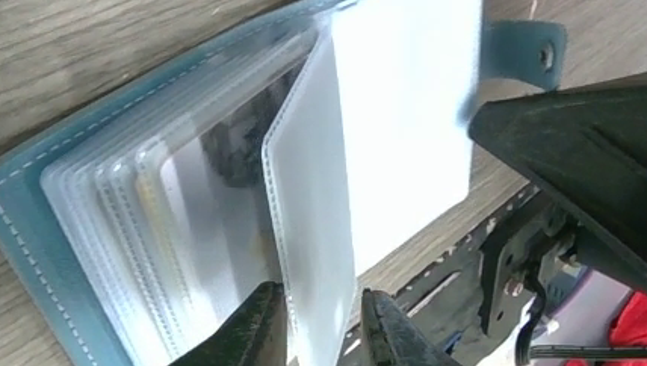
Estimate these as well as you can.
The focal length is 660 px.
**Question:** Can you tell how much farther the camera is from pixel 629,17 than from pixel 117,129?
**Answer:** 20.2 centimetres

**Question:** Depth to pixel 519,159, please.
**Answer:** 21.3 centimetres

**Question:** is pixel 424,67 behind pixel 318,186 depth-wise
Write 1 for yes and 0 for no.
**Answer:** 1

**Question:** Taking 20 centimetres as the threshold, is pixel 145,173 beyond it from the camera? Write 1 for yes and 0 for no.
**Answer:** 0

